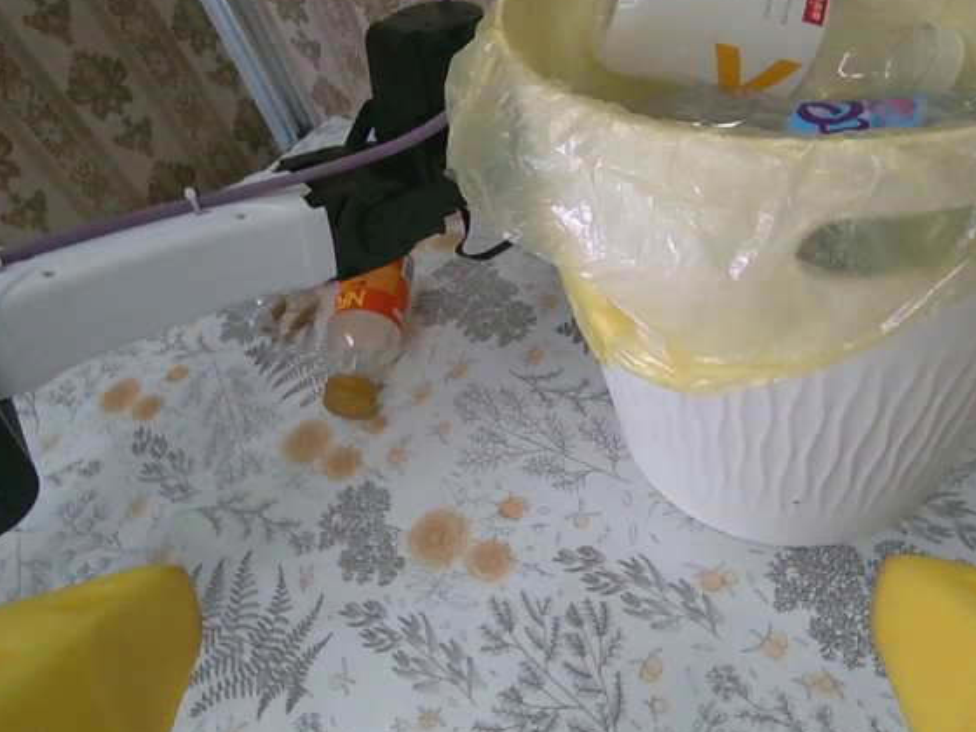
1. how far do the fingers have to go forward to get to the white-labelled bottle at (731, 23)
approx. 27.4 cm
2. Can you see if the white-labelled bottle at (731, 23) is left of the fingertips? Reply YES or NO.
NO
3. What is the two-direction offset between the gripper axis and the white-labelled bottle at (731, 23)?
9.5 cm to the right; 7.0 cm up
